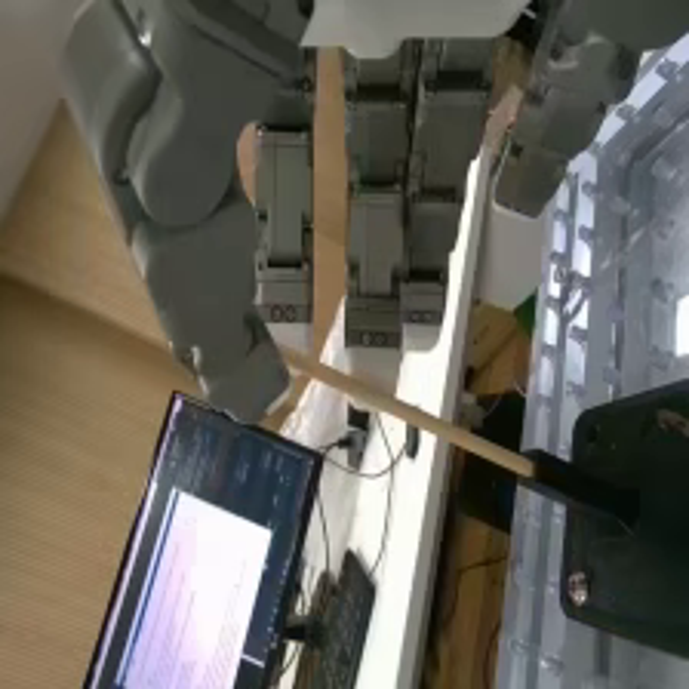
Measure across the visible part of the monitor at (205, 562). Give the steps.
True size ≈ 32.2 cm
Endpoints: (131, 540), (293, 590)
Size in pixels = sqrt((293 - 131)^2 + (590 - 540)^2) = 170 px
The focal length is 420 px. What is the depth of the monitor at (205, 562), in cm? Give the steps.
Distance = focal length * true size / size in pixels = 420 * 32.2 / 170 = 79.6 cm
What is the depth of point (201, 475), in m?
0.832
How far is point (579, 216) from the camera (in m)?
0.263
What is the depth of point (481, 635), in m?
1.420
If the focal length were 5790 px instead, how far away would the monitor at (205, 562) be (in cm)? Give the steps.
Distance = focal length * true size / size in pixels = 5790 * 32.2 / 170 = 1096.7 cm
